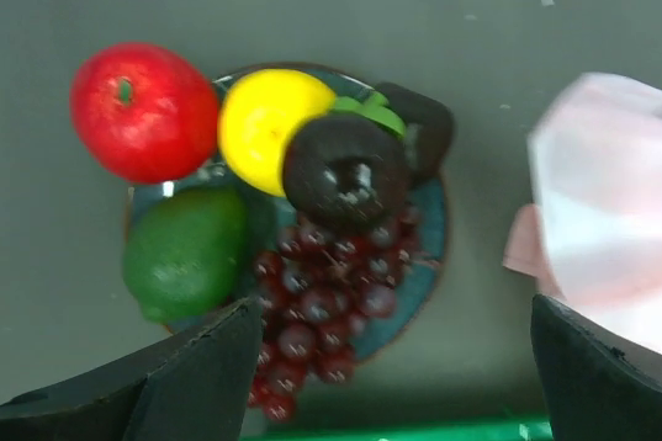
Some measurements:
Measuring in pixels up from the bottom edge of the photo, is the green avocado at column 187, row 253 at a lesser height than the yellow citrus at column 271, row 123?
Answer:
yes
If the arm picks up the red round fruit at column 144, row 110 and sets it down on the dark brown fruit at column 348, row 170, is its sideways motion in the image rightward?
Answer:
yes
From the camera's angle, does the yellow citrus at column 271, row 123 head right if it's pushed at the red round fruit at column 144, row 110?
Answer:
no
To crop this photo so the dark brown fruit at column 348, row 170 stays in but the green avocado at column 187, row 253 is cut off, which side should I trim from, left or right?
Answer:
left
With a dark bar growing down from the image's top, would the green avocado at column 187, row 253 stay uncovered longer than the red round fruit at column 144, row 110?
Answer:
yes
